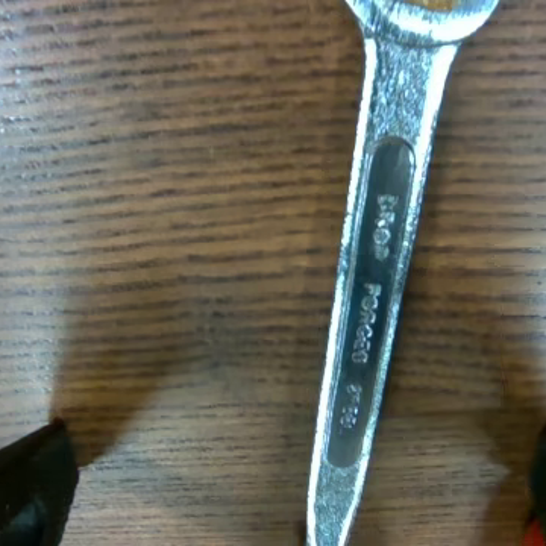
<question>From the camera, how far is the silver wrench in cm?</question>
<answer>6.2 cm</answer>
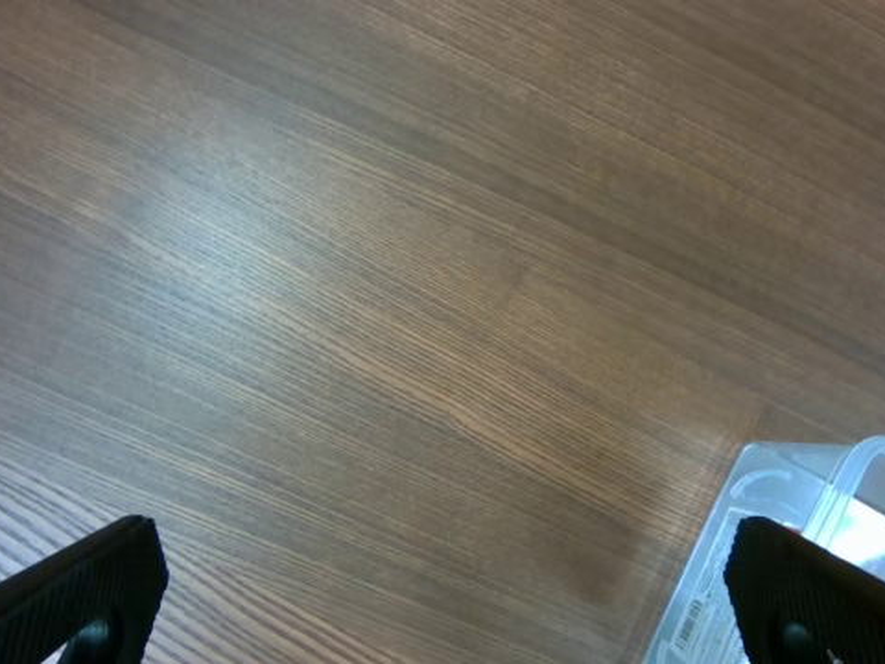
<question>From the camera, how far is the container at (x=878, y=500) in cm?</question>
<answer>35.5 cm</answer>
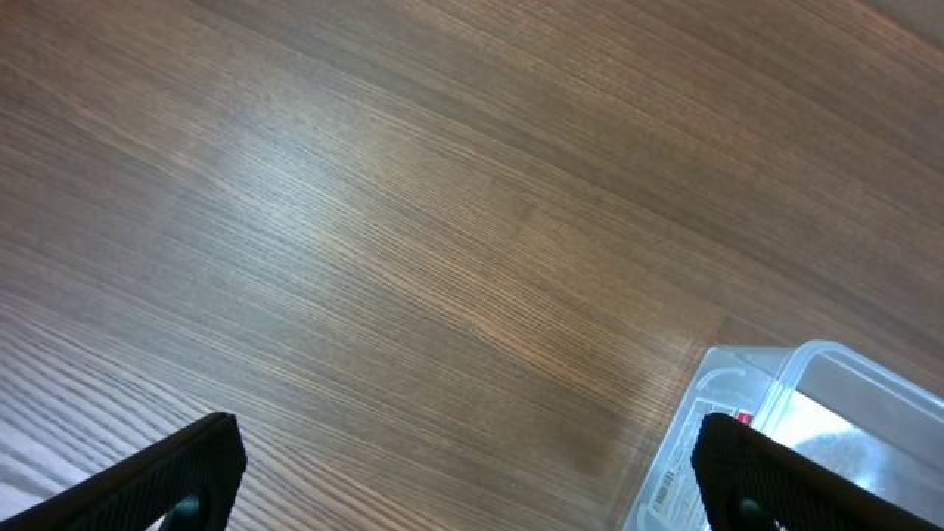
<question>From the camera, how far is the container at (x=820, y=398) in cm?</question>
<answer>35.5 cm</answer>
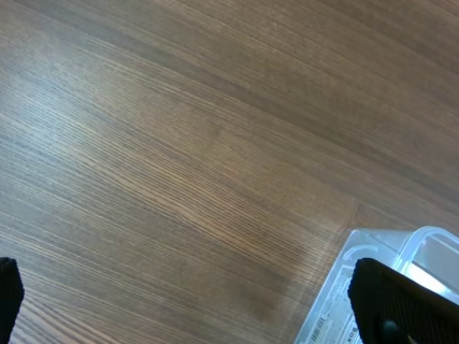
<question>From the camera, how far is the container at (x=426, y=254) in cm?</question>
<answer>36.2 cm</answer>
